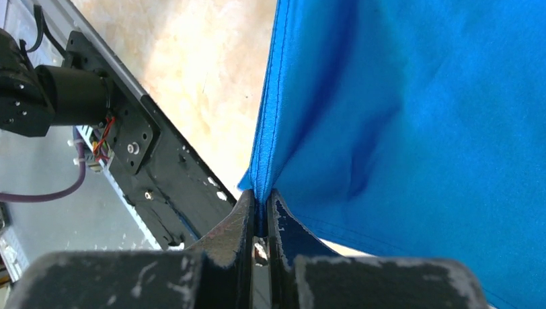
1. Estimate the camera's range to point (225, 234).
87 mm
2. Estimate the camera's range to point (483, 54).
156 mm
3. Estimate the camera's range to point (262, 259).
247 mm
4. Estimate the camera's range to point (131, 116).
314 mm
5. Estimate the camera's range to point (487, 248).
169 mm
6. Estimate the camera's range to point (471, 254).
173 mm
